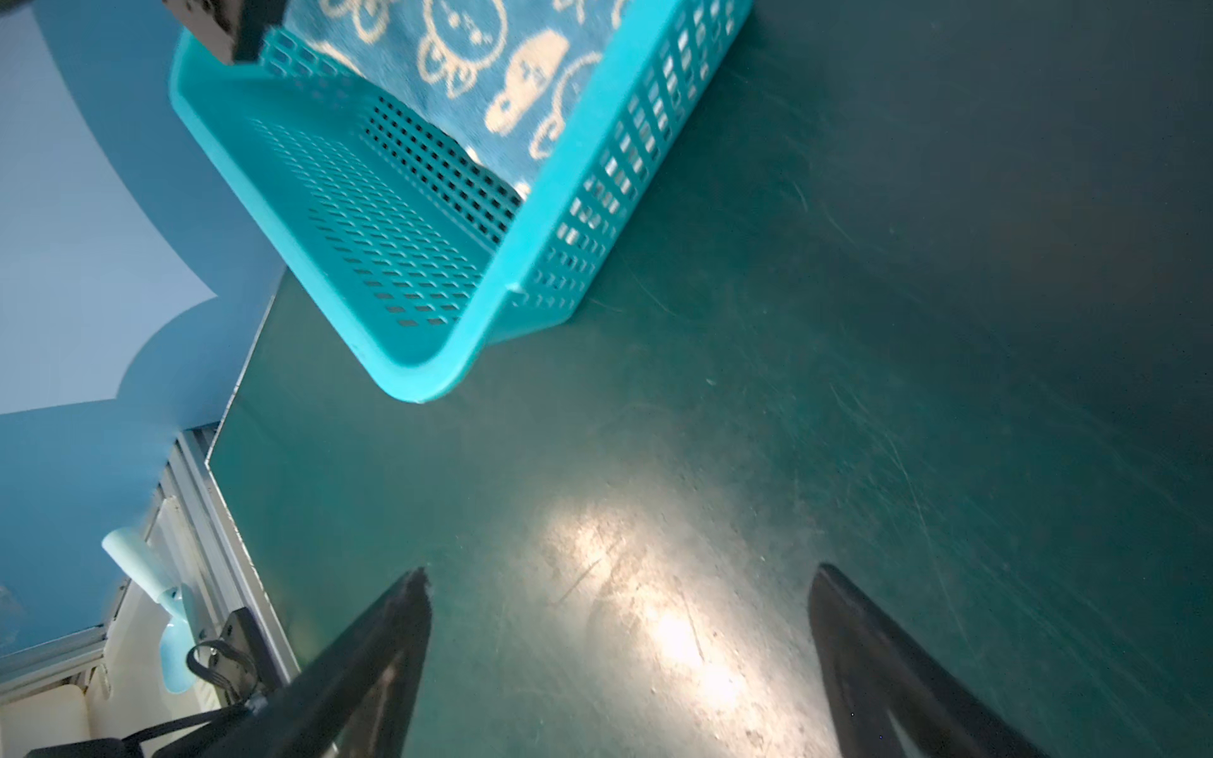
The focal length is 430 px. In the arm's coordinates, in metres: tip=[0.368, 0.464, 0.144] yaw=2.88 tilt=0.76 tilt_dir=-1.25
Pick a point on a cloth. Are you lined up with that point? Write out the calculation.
Cloth: at (486, 64)
Going straight down, the gripper lands at: (722, 504)
Gap right in the image ≈ -0.116 m
Gap up in the image ≈ 0.232 m
Image right, in the arm's axes = (cos(yaw), sin(yaw)) = (cos(2.88), sin(2.88)) = (-0.966, 0.259)
Image up, in the arm's axes = (-sin(yaw), cos(yaw)) = (-0.259, -0.966)
Move = gap right × image right + gap up × image up = -0.116 × (-0.966, 0.259) + 0.232 × (-0.259, -0.966) = (0.052, -0.254) m
Target = tip + move = (0.368, 0.464) + (0.052, -0.254) = (0.420, 0.210) m
Distance to move = √(0.052² + (-0.254)²) = 0.259 m
Lined up (within 0.02 m)? 0.259 ≥ 0.02, so no
